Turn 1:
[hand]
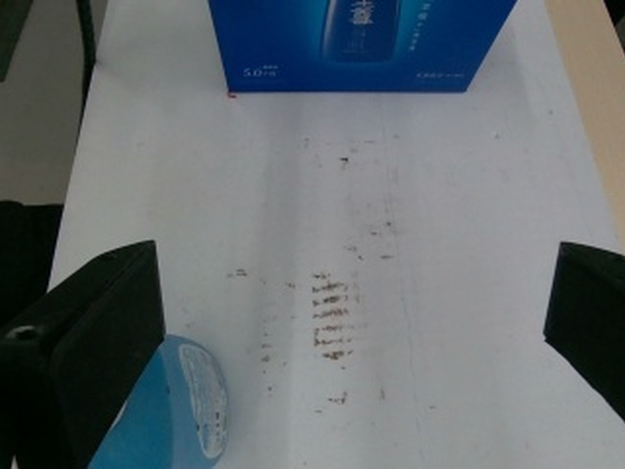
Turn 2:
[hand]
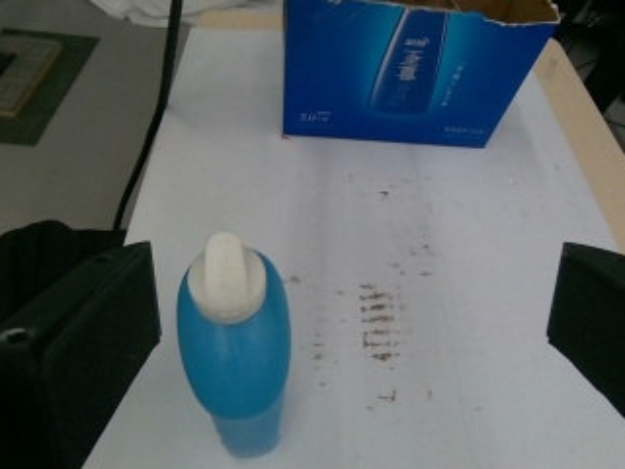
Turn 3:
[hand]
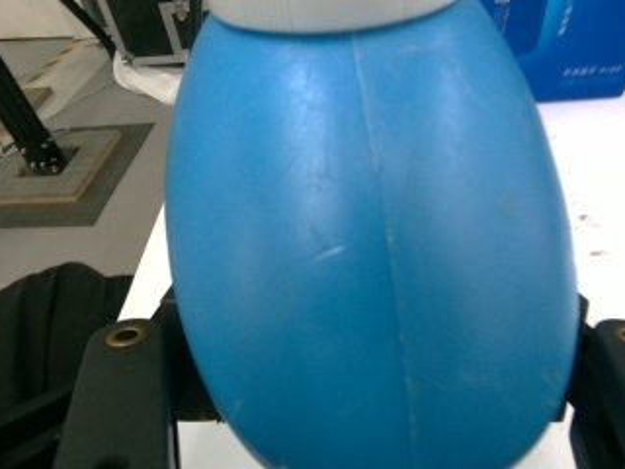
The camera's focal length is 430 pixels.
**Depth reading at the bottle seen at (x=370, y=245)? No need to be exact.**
5cm.

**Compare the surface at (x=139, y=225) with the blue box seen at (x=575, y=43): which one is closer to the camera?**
The blue box seen at (x=575, y=43).

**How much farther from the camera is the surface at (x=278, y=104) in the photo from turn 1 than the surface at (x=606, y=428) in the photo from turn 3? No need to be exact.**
36cm.

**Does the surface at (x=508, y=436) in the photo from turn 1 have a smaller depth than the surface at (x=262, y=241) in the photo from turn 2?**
Yes.

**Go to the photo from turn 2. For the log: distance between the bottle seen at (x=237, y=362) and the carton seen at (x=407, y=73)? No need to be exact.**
35cm.

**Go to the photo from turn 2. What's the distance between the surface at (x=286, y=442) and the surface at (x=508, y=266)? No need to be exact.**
27cm.

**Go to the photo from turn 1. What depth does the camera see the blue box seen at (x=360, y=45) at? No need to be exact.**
38cm.

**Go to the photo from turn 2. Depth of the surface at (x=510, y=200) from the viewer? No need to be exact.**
47cm.

